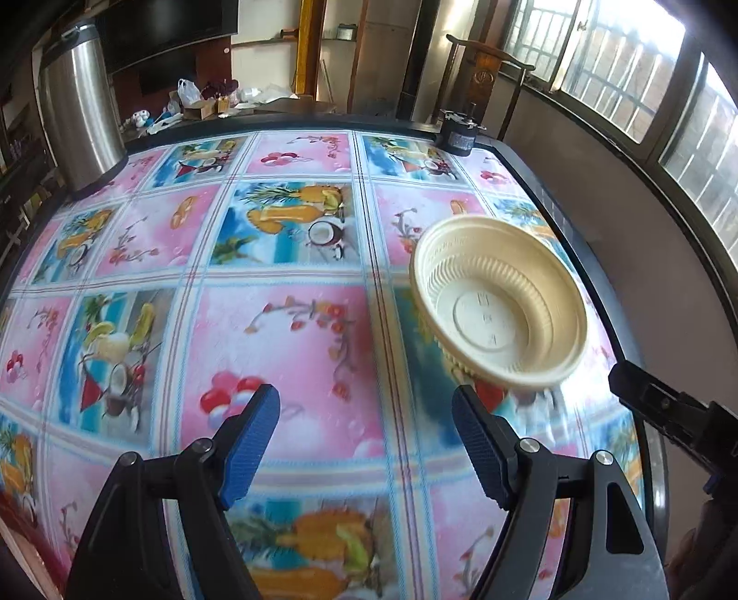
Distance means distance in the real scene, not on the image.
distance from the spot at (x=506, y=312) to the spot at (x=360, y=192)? Around 18.7cm.
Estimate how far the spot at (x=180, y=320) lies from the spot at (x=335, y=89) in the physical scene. Around 210.1cm.
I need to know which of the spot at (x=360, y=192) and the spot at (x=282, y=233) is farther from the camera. The spot at (x=360, y=192).
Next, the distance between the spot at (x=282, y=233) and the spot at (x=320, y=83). Around 202.0cm.
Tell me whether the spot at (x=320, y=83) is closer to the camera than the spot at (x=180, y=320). No.
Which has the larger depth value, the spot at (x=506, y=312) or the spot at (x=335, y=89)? The spot at (x=335, y=89).
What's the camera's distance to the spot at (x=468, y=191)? Around 31.5cm.
